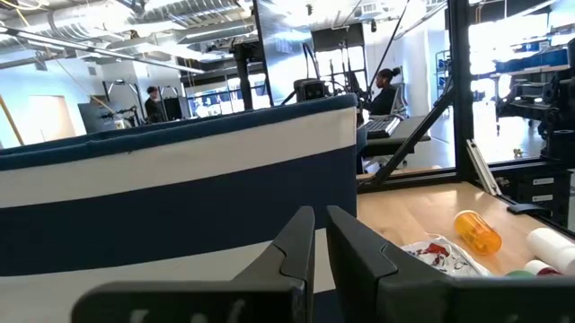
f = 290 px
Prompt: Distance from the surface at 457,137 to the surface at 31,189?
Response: approx. 0.79 meters

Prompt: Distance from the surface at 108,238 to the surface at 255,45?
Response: approx. 1.20 meters

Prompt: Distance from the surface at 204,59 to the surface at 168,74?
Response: approx. 0.62 meters

